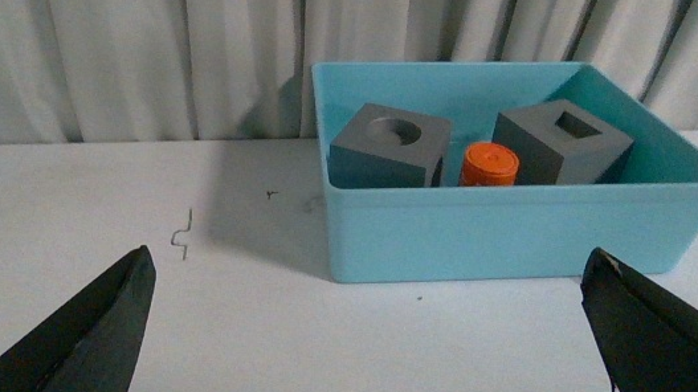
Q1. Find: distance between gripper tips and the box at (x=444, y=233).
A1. approximately 32.0 centimetres

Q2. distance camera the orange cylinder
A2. approximately 44.7 centimetres

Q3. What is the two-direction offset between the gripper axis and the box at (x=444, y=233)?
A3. 9.5 centimetres to the right; 19.3 centimetres down

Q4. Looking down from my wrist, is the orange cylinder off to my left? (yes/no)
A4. no

